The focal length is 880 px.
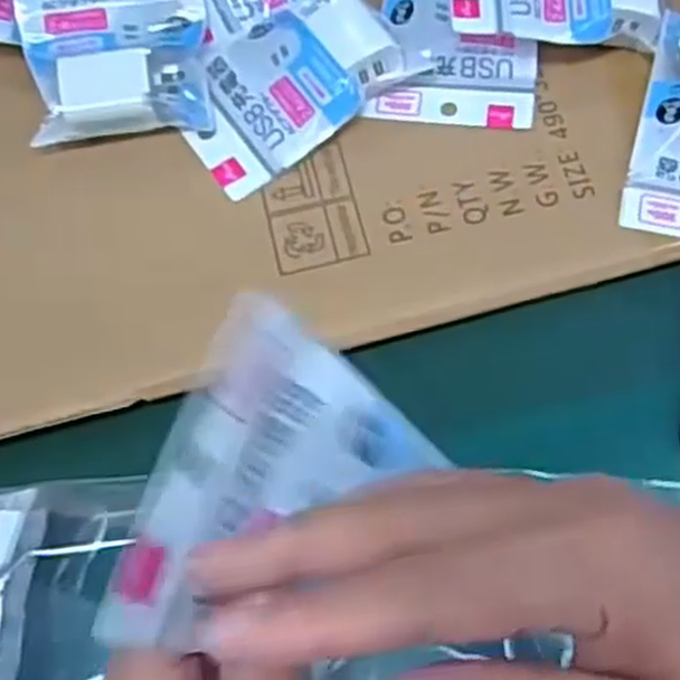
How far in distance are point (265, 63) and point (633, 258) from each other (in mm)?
229

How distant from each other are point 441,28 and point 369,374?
21.1 cm

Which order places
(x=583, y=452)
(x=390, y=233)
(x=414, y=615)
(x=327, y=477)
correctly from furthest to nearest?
(x=390, y=233), (x=583, y=452), (x=327, y=477), (x=414, y=615)

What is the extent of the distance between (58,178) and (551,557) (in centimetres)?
38.3

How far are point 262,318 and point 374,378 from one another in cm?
17.0

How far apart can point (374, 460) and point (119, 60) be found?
0.293m

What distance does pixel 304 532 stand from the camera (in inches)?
8.32

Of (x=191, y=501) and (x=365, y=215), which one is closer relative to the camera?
(x=191, y=501)

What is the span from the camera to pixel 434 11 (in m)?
0.496

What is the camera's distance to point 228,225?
471 millimetres

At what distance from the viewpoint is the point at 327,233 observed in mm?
461

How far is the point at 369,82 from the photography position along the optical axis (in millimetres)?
487

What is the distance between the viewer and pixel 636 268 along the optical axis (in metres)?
0.436

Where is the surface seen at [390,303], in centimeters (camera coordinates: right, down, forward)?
(2.6, -1.8, 43.4)

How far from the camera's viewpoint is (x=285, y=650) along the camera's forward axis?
189 millimetres

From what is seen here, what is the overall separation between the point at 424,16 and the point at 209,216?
0.168m

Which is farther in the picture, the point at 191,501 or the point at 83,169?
the point at 83,169

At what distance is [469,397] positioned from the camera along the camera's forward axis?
421mm

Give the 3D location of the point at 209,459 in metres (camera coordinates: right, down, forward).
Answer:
(-0.034, 0.032, 0.257)

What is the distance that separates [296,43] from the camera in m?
0.489

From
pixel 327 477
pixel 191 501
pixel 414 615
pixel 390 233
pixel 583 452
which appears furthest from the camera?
pixel 390 233

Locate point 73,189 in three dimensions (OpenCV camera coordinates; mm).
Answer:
(-136, -80, 489)
